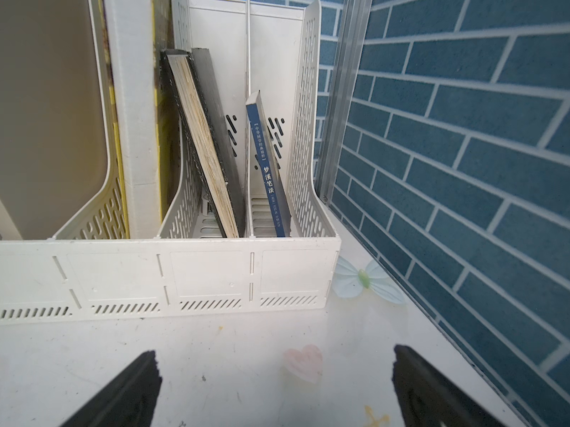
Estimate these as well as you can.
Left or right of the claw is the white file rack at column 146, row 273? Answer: left
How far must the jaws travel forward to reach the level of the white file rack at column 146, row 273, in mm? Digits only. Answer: 111
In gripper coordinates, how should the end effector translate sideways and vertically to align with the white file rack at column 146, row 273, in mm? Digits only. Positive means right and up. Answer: [-112, -49]
